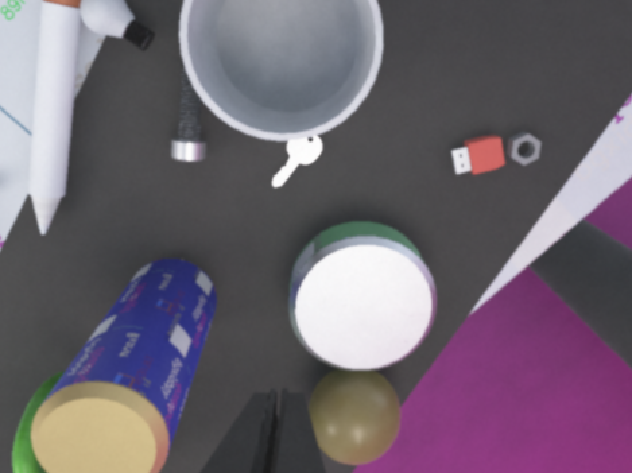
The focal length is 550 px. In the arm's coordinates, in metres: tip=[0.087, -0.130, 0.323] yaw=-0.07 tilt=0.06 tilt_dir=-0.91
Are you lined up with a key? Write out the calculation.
Key: at (298, 155)
Spot straight below the gripper: (297, 145)
Gap right in the picture ≈ 0.000 m
Gap up in the picture ≈ -0.006 m
Picture right, in the arm's axes = (cos(yaw), sin(yaw)) = (cos(-0.07), sin(-0.07)) = (0.998, -0.070)
Picture up, in the arm's axes = (-sin(yaw), cos(yaw)) = (0.070, 0.998)
Move = gap right × picture right + gap up × picture up = 0.000 × (0.998, -0.070) + (-0.006) × (0.070, 0.998) = (0.000, -0.006) m
New position = tip + move = (0.087, -0.130) + (0.000, -0.006) = (0.087, -0.136) m
Length of the move = √(0.000² + (-0.006)²) = 0.006 m
Lined up (within 0.02 m)? 0.006 < 0.02, so yes
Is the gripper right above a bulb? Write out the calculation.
Bulb: at (113, 18)
Spot straight below the gripper: (297, 145)
Gap right in the picture ≈ -0.091 m
Gap up in the picture ≈ 0.069 m
Picture right, in the arm's axes = (cos(yaw), sin(yaw)) = (cos(-0.07), sin(-0.07)) = (0.998, -0.070)
Picture up, in the arm's axes = (-sin(yaw), cos(yaw)) = (0.070, 0.998)
Move = gap right × picture right + gap up × picture up = -0.091 × (0.998, -0.070) + 0.069 × (0.070, 0.998) = (-0.086, 0.075) m
New position = tip + move = (0.087, -0.130) + (-0.086, 0.075) = (0.001, -0.055) m
Length of the move = √((-0.086)² + 0.075²) = 0.114 m
Lined up (within 0.02 m)? 0.114 ≥ 0.02, so no
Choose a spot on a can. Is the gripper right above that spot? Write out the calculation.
Can: at (361, 297)
Spot straight below the gripper: (297, 145)
Gap right in the picture ≈ 0.035 m
Gap up in the picture ≈ -0.081 m
Picture right, in the arm's axes = (cos(yaw), sin(yaw)) = (cos(-0.07), sin(-0.07)) = (0.998, -0.070)
Picture up, in the arm's axes = (-sin(yaw), cos(yaw)) = (0.070, 0.998)
Move = gap right × picture right + gap up × picture up = 0.035 × (0.998, -0.070) + (-0.081) × (0.070, 0.998) = (0.029, -0.083) m
New position = tip + move = (0.087, -0.130) + (0.029, -0.083) = (0.116, -0.213) m
Length of the move = √(0.029² + (-0.083)²) = 0.088 m
Lined up (within 0.02 m)? 0.088 ≥ 0.02, so no
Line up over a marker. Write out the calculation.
Marker: at (54, 93)
Spot straight below the gripper: (297, 145)
Gap right in the picture ≈ -0.125 m
Gap up in the picture ≈ 0.031 m
Picture right, in the arm's axes = (cos(yaw), sin(yaw)) = (cos(-0.07), sin(-0.07)) = (0.998, -0.070)
Picture up, in the arm's axes = (-sin(yaw), cos(yaw)) = (0.070, 0.998)
Move = gap right × picture right + gap up × picture up = -0.125 × (0.998, -0.070) + 0.031 × (0.070, 0.998) = (-0.123, 0.040) m
New position = tip + move = (0.087, -0.130) + (-0.123, 0.040) = (-0.036, -0.090) m
Length of the move = √((-0.123)² + 0.040²) = 0.129 m
Already lined up (within 0.02 m)? 0.129 ≥ 0.02, so no
